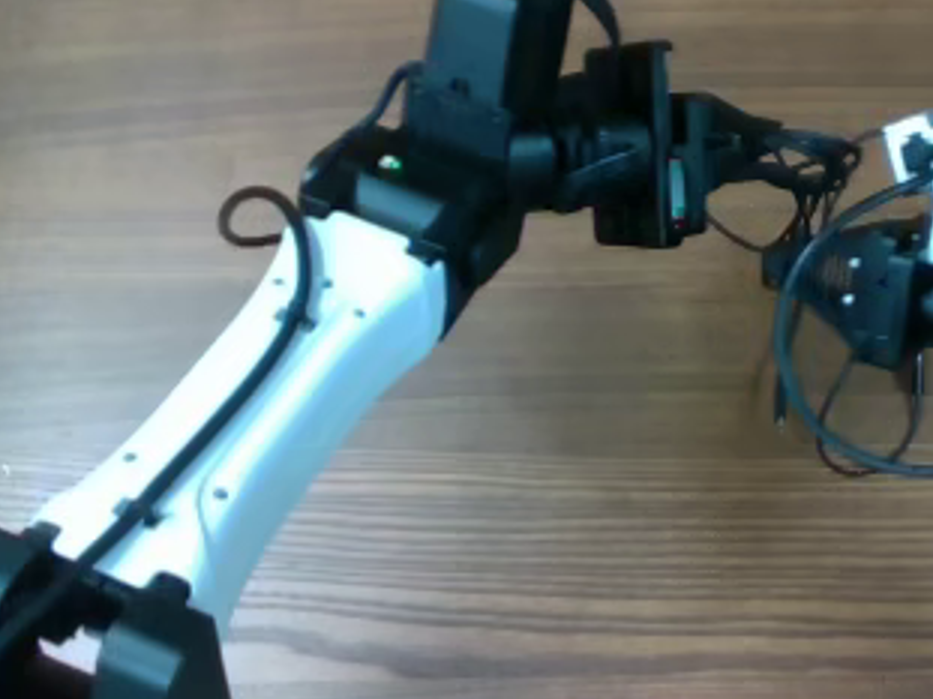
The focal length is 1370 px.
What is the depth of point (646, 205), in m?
0.684
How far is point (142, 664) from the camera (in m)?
0.412
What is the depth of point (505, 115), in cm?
58.6
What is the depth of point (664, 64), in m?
0.661
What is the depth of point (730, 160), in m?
0.696
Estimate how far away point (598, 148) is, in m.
0.652
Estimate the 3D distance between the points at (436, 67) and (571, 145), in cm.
8.7
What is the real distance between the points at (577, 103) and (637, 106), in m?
0.032
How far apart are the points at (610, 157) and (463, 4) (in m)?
0.118
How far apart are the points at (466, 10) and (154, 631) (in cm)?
28.3
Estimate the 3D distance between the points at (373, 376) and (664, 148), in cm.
20.6
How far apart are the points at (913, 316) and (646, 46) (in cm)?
19.8
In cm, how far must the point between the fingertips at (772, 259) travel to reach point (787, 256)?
1.5
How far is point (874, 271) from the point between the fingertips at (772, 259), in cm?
7.5
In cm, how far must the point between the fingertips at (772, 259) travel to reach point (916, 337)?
10.2
